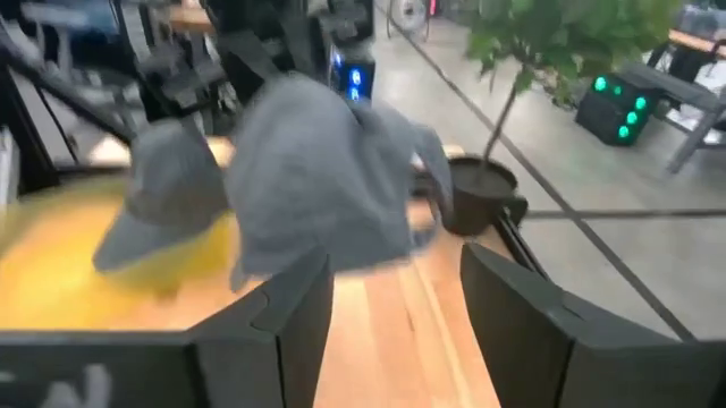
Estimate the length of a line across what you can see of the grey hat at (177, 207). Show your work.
Physical size ≈ 10.8 cm
Edges: (128, 191), (215, 220)
Size in pixels = √((215 - 128)² + (220 - 191)²) = 92 px
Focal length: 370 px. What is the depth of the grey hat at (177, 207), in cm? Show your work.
Distance from the camera = focal length × physical size / size in pixels = 370 × 10.8 / 92 = 43.4 cm
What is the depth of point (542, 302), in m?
0.069
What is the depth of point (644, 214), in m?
2.259
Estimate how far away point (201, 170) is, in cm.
44.7
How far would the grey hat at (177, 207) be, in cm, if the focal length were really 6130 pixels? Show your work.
Distance from the camera = focal length × physical size / size in pixels = 6130 × 10.8 / 92 = 719.6 cm
